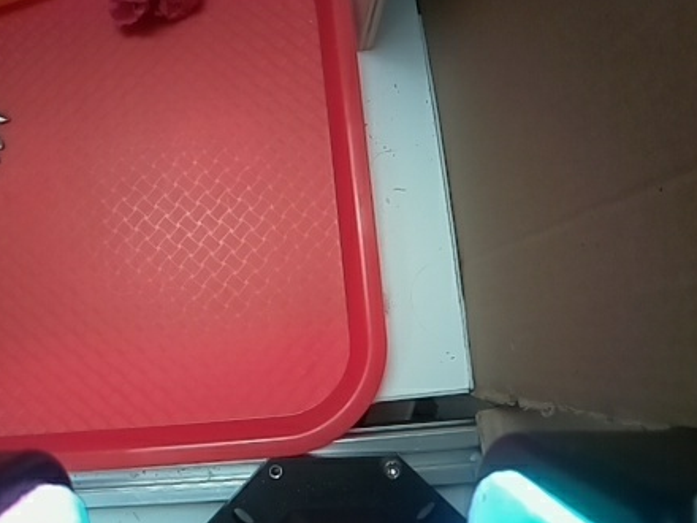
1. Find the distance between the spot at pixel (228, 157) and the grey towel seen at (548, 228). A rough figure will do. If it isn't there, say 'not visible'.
not visible
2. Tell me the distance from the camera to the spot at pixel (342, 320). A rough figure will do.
~29 cm
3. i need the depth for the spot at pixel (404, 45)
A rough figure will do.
~31 cm
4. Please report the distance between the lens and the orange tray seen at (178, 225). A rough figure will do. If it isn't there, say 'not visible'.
~28 cm
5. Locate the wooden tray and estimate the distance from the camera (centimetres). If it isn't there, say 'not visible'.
not visible
